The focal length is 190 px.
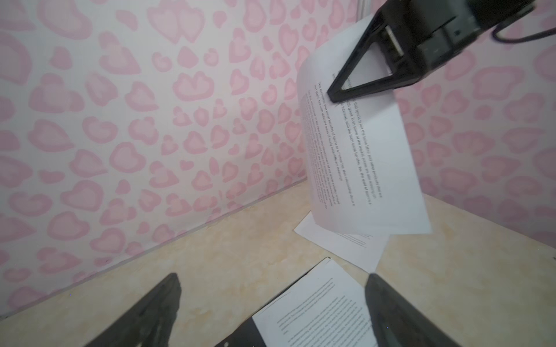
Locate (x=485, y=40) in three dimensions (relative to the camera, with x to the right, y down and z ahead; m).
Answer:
(0.528, -0.304, 0.478)

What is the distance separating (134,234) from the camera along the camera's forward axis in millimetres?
534

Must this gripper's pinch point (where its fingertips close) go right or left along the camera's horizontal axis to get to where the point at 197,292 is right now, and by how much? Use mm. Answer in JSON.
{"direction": "left", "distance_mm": 159}

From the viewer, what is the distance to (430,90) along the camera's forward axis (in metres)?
0.59

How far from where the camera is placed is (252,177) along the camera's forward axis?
2.222 feet

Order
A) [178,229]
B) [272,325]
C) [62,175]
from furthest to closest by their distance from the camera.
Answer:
[178,229], [62,175], [272,325]

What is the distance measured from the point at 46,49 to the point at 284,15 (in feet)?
1.76

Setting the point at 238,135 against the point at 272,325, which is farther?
the point at 238,135

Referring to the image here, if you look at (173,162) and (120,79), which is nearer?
(120,79)

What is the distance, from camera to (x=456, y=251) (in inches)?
17.71

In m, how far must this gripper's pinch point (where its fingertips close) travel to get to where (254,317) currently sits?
0.33

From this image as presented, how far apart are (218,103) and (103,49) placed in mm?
250

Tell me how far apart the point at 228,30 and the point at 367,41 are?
0.44 metres

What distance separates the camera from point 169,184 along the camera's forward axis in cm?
54.1

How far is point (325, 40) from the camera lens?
65.5 centimetres

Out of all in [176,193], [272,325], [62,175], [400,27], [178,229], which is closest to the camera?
[400,27]

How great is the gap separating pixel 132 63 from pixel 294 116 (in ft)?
1.55

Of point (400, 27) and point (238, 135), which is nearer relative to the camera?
point (400, 27)

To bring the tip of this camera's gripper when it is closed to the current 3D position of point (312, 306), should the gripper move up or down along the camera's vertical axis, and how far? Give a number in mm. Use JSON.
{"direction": "down", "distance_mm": 189}

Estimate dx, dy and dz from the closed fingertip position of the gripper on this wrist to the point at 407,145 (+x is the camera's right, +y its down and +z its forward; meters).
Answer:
(0.137, -0.077, 0.099)

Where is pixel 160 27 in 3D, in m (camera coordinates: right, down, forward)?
(-0.242, -0.299, 0.427)

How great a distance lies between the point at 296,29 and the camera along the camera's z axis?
23.19 inches

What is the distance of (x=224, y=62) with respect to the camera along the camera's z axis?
1.693 feet

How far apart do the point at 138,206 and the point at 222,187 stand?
230 mm

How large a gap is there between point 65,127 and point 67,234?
23.6cm

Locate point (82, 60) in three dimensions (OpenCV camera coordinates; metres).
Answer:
(-0.369, -0.209, 0.382)

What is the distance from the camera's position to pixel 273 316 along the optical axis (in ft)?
1.18
